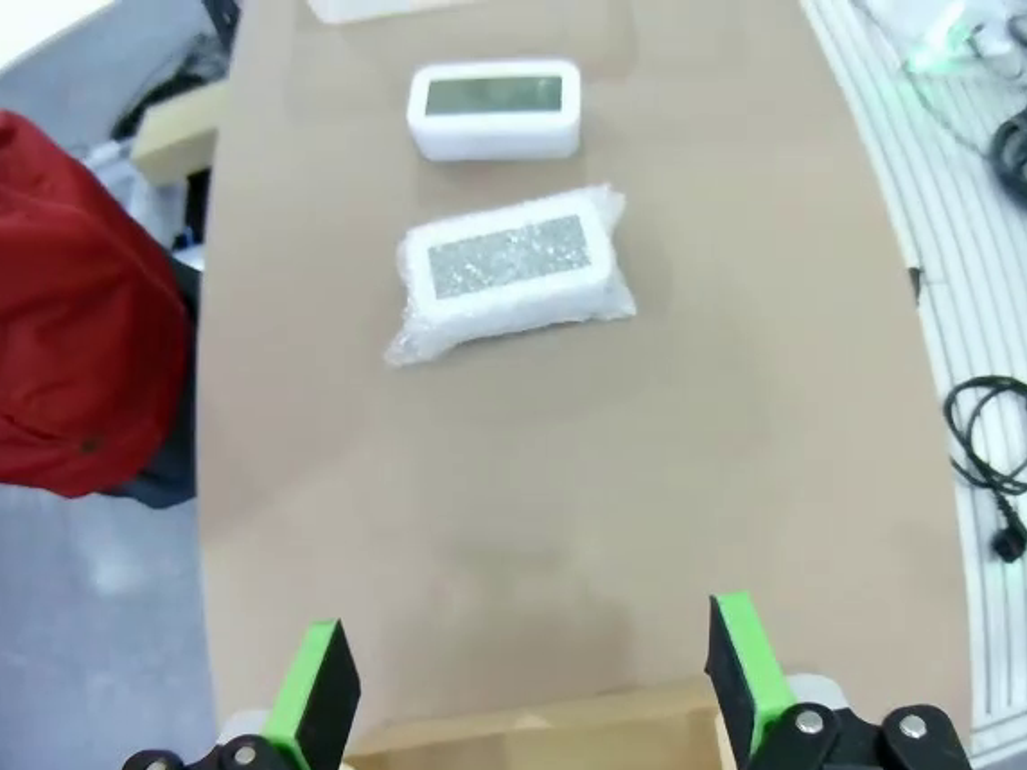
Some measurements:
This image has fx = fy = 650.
<question>Check the length of the dark printed label.
A. 0.05 metres B. 0.11 metres</question>
<answer>B</answer>
<question>Tell me how far into the scene the bare white clock sits, measured from the camera.
A. 0.27 metres B. 0.47 metres C. 0.79 metres</question>
<answer>B</answer>
<question>Range to the dark printed label?
A. 0.82 metres B. 0.43 metres C. 0.12 metres D. 0.23 metres</question>
<answer>B</answer>
